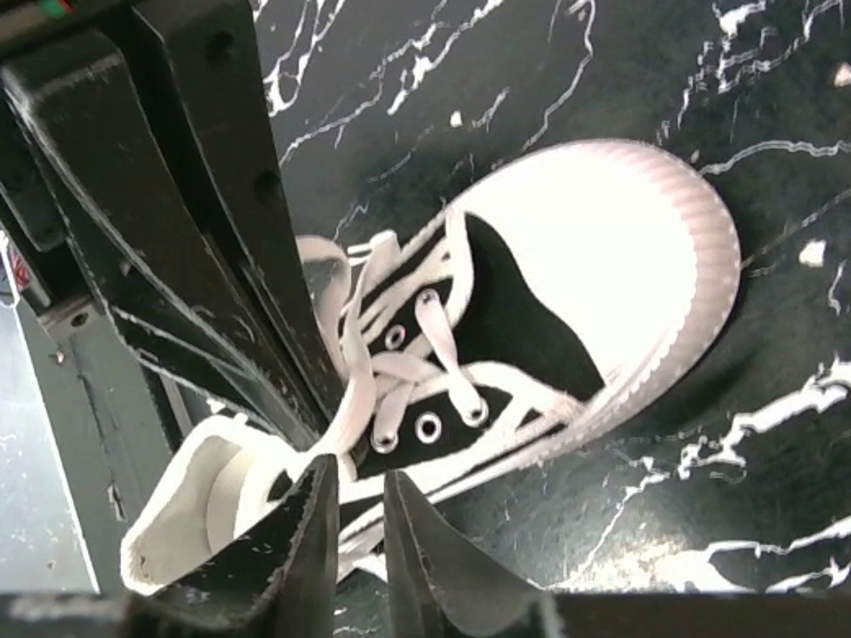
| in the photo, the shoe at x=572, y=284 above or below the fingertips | above |
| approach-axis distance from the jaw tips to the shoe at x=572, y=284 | 6.0 centimetres |
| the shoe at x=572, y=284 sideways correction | 6.1 centimetres to the right |
